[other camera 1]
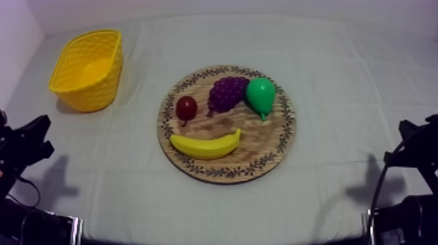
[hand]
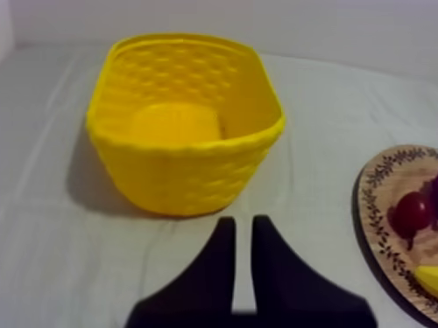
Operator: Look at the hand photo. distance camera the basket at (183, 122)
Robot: About 46.9 cm
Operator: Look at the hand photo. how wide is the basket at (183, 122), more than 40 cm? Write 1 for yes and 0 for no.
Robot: 0
